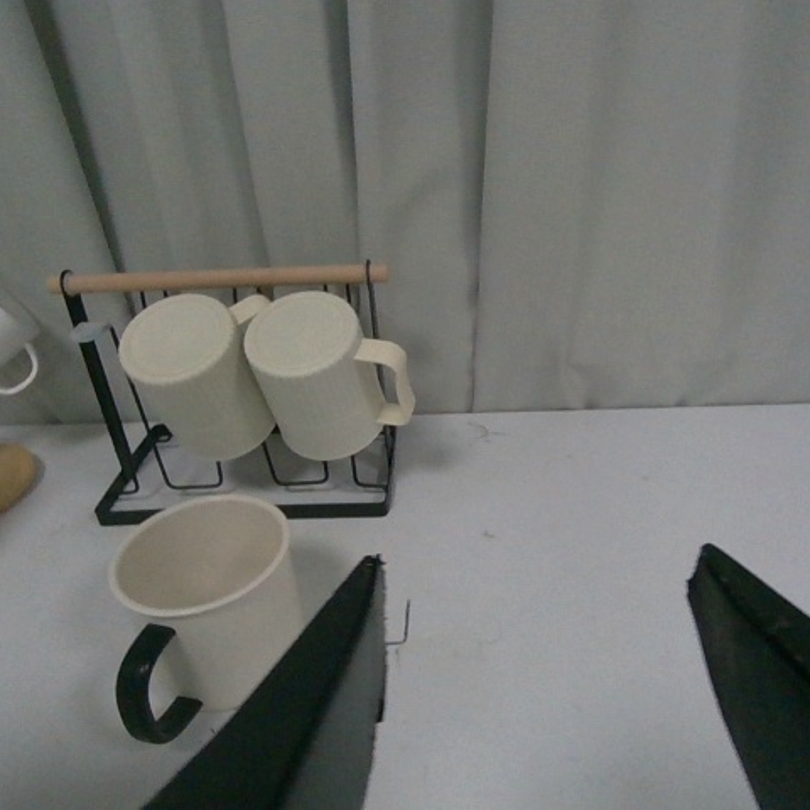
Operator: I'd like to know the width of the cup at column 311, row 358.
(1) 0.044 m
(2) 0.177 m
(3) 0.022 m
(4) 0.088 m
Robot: 4
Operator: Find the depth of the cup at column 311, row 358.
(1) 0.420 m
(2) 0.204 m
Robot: 1
